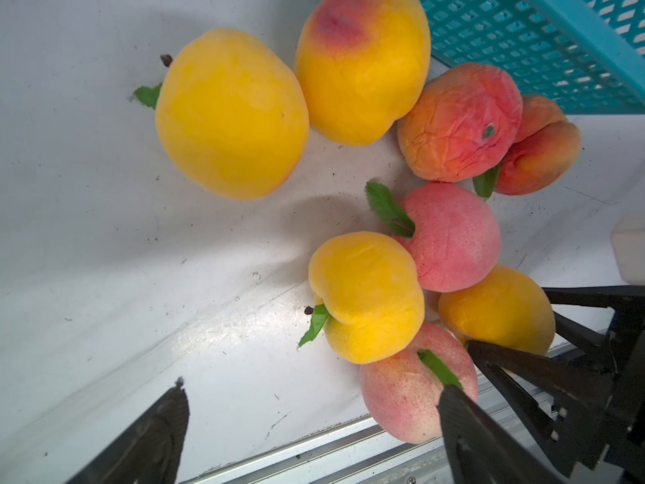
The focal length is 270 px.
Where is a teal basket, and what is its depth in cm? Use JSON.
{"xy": [604, 64], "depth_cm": 13.4}
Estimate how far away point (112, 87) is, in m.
0.16
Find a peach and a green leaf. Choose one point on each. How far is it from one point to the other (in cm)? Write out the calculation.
Peach: pixel (456, 132), depth ≈ 15.8 cm
Green leaf: pixel (384, 205), depth ≈ 20.9 cm
Offset in the image plane ≈ 4.3 cm
Depth offset = 20.9 - 15.8 = 5.1 cm
Distance = √(offset in the image plane² + depth offset²) = √(4.3² + 5.1²) = 6.7 cm
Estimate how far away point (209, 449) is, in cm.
20.8
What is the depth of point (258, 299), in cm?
20.3
